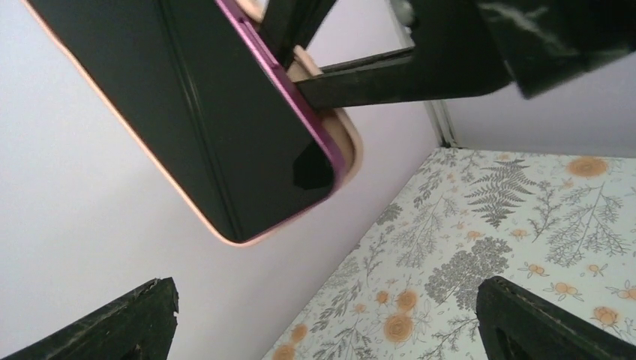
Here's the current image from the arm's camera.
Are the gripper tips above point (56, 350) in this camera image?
yes
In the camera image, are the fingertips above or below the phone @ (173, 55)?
below
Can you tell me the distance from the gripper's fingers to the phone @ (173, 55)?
about 93 mm
